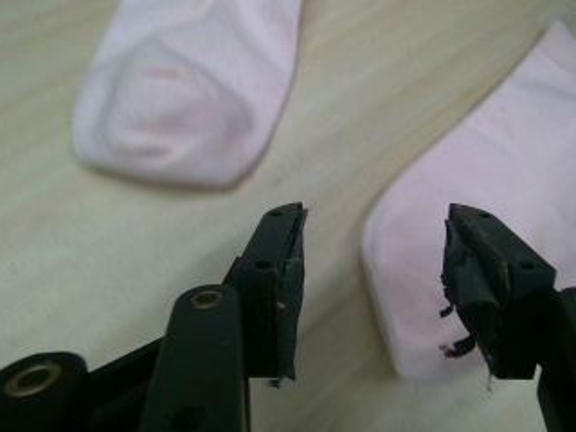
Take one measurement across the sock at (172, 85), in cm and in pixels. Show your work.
True size ≈ 7.4 cm
Opposite edges: (84, 78), (285, 96)
Size in the image = √((285 − 84)² + (96 − 78)²) = 202 px
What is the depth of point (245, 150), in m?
0.14
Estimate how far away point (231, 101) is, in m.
0.14
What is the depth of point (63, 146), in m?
0.13
